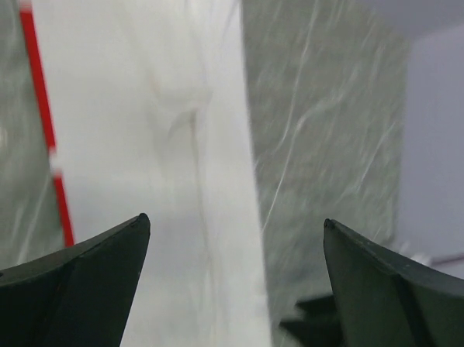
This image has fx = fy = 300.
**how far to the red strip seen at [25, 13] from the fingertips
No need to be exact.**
It's 12 inches.

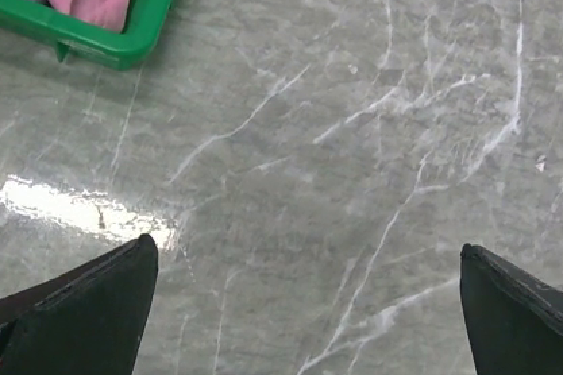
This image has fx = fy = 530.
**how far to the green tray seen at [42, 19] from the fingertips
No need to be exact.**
It's 8 inches.

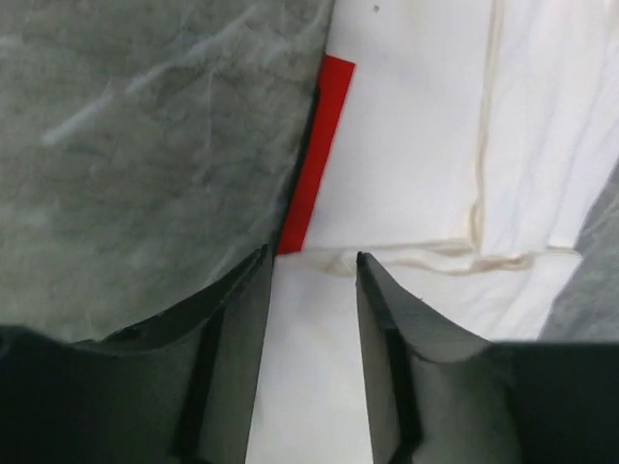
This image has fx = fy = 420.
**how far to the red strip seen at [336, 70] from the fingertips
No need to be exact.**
It's 3 inches.

